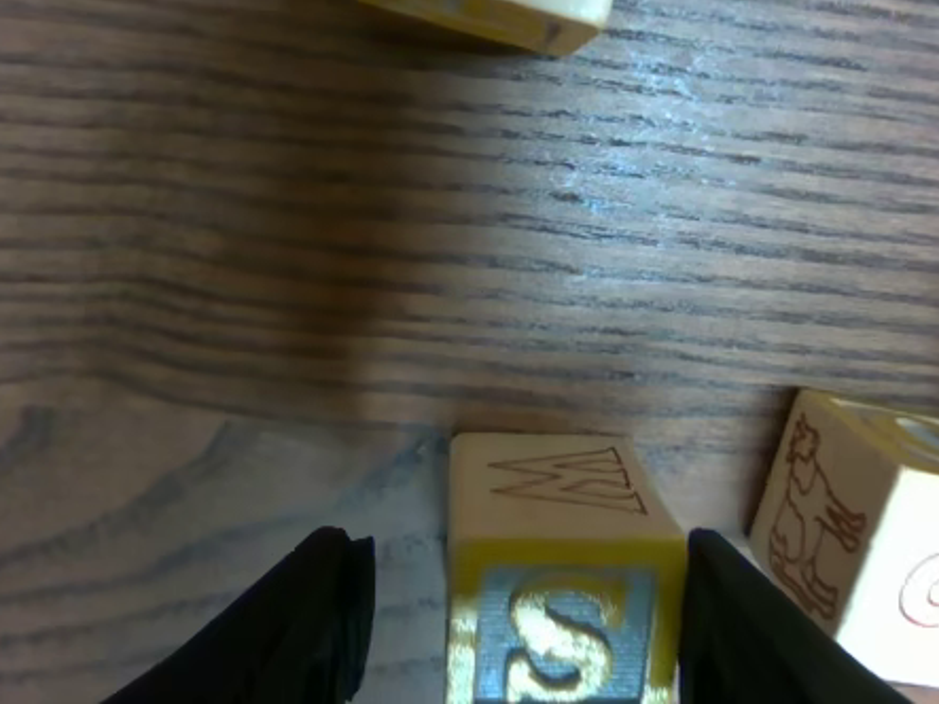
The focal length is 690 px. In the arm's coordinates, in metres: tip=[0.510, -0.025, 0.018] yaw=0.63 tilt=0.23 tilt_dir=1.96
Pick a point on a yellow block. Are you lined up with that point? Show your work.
Yellow block: at (550, 497)
Where the gripper would land: (493, 567)
Gap right in the picture ≈ 0.008 m
Gap up in the picture ≈ 0.011 m
Picture right, in the arm's axes = (cos(yaw), sin(yaw)) = (cos(0.63), sin(0.63)) = (0.808, 0.589)
Picture up, in the arm's axes = (-sin(yaw), cos(yaw)) = (-0.589, 0.808)
Move = gap right × picture right + gap up × picture up = 0.008 × (0.808, 0.589) + 0.011 × (-0.589, 0.808) = (0.000, 0.014) m
Target = tip + move = (0.510, -0.025) + (0.000, 0.014) = (0.510, -0.011) m
Length of the move = √(0.000² + 0.014²) = 0.014 m
Lined up (within 0.02 m)? 0.014 < 0.02, so yes
